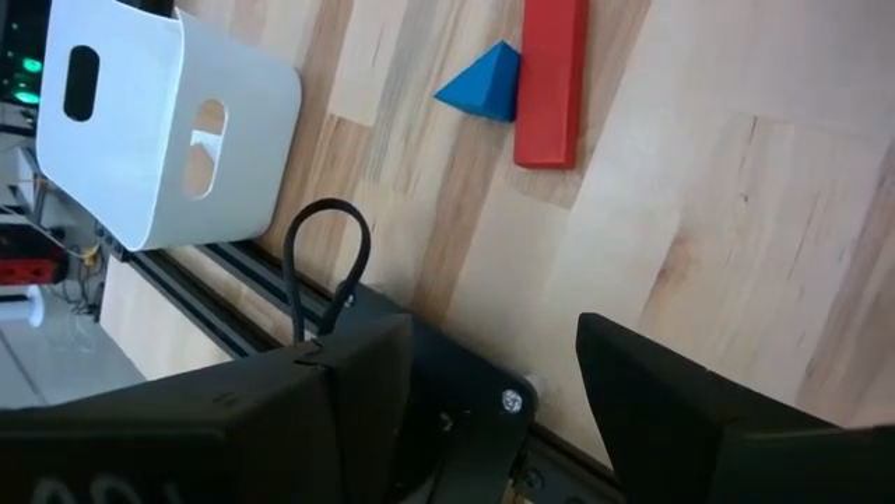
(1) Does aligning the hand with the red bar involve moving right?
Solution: yes
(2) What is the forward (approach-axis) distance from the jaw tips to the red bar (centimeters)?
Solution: about 11.5 centimetres
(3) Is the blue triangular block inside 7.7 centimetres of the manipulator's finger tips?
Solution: no
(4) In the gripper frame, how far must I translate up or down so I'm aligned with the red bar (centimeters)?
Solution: 6.2 centimetres up
